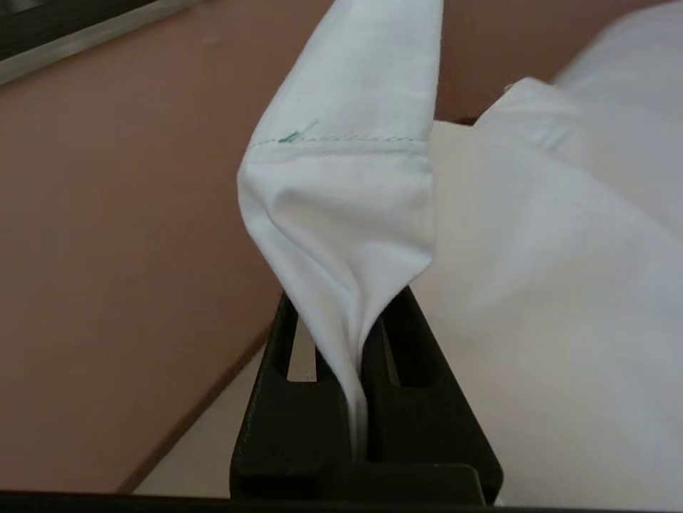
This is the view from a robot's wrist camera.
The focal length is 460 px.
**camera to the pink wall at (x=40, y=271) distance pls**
0.960 metres

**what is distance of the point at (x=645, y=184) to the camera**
0.734 metres

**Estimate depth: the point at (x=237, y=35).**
1.340 metres

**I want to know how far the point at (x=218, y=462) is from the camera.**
1.250 metres

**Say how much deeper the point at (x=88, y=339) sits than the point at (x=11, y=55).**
0.183 metres

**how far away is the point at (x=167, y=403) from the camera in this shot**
1.287 metres

